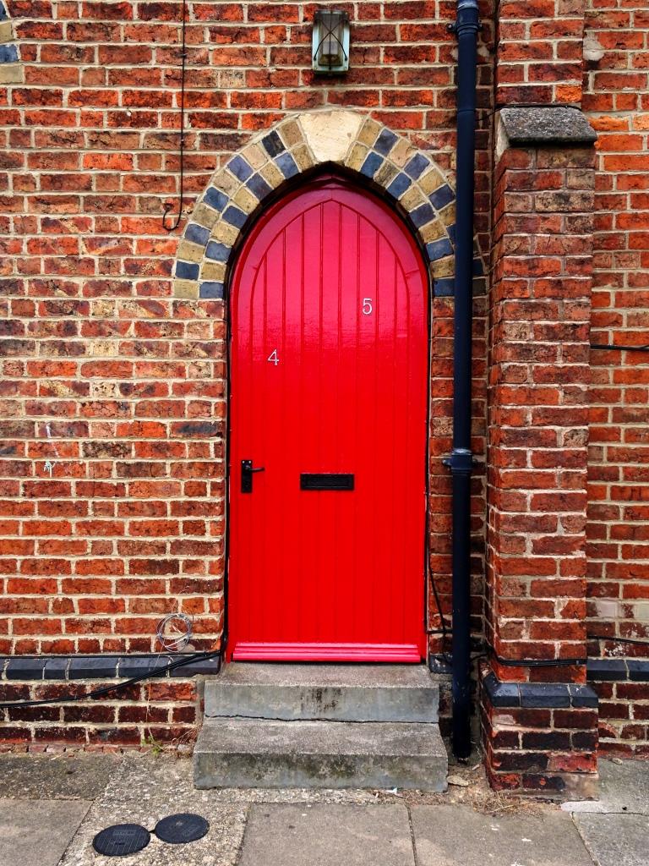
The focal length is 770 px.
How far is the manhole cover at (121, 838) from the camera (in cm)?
278.8
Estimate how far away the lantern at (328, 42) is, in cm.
325.4
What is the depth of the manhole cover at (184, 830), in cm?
286.5
